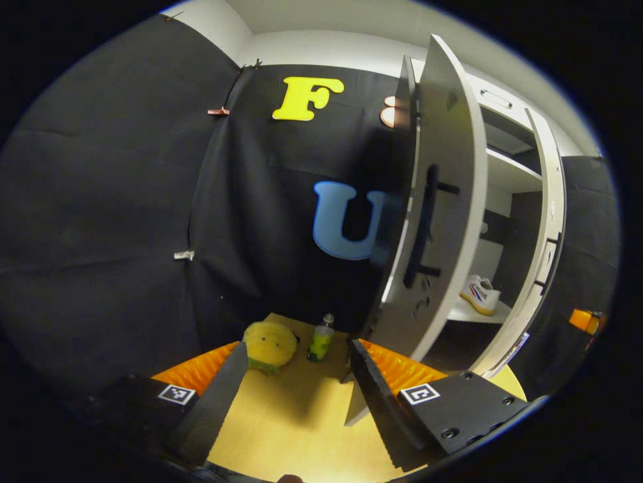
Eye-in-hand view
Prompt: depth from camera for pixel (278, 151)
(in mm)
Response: 774 millimetres.

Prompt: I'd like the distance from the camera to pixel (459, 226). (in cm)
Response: 17.9 centimetres from the camera.

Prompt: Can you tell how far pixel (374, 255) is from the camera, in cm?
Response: Approximately 68.2 centimetres.

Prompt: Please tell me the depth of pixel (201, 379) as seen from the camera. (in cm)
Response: It's about 7.6 centimetres away.

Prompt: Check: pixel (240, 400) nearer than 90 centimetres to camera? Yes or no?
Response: yes

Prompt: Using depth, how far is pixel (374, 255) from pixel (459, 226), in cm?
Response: The distance is about 50.8 centimetres.

